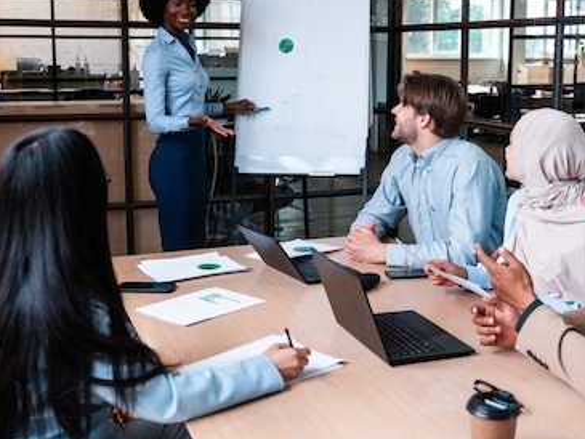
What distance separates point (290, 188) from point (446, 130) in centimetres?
217

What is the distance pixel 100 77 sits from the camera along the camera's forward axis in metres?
4.49

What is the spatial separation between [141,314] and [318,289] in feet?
1.55

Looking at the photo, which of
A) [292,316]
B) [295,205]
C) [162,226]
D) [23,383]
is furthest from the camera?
[295,205]

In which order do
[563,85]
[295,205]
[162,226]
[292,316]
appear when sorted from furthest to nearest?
[295,205] → [162,226] → [563,85] → [292,316]

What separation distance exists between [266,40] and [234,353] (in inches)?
110

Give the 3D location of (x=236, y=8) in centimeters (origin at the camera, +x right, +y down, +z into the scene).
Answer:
(-30, -115, 461)

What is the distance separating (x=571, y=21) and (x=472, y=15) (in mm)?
771

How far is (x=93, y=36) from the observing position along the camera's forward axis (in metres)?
4.45

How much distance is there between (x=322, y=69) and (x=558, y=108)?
4.40 feet

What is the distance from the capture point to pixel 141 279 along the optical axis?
8.15 feet

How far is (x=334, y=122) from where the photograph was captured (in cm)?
431

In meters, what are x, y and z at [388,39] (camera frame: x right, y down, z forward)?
(0.56, -1.06, 4.93)

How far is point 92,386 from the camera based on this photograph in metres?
1.48

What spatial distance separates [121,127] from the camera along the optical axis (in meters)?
4.57

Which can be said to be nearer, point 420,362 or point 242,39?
point 420,362

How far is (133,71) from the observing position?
451 centimetres

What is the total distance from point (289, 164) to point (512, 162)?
6.95 feet

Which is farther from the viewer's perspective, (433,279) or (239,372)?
(433,279)

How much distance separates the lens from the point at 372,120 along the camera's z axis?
16.3ft

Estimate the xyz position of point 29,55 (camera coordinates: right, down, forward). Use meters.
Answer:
(-1.33, -0.84, 4.38)

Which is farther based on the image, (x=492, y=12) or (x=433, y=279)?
(x=492, y=12)

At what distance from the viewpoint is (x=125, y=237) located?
470cm
